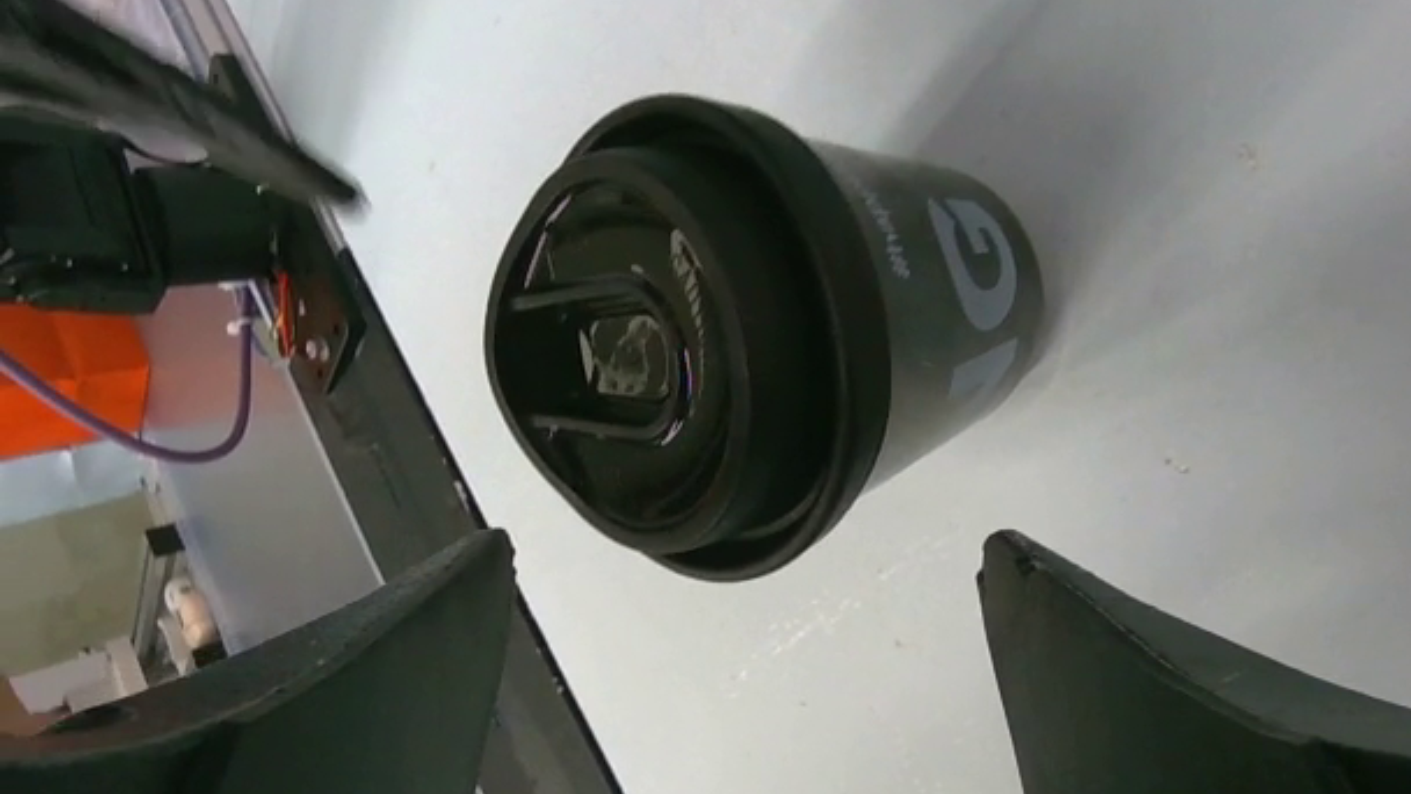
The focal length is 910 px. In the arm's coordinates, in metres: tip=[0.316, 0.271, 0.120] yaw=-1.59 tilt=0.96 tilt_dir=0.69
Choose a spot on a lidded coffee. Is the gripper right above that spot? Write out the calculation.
Lidded coffee: at (766, 333)
Going straight down, the gripper lands at: (809, 523)
Gap right in the image ≈ 0.001 m
Gap up in the image ≈ 0.035 m
Image right, in the arm's axes = (cos(yaw), sin(yaw)) = (cos(-1.59), sin(-1.59)) = (-0.019, -1.000)
Image up, in the arm's axes = (-sin(yaw), cos(yaw)) = (1.000, -0.019)
Move = gap right × image right + gap up × image up = 0.001 × (-0.019, -1.000) + 0.035 × (1.000, -0.019) = (0.035, -0.002) m
New position = tip + move = (0.316, 0.271) + (0.035, -0.002) = (0.351, 0.269) m
Length of the move = √(0.035² + (-0.002)²) = 0.035 m
Lined up (within 0.02 m)? 0.035 ≥ 0.02, so no
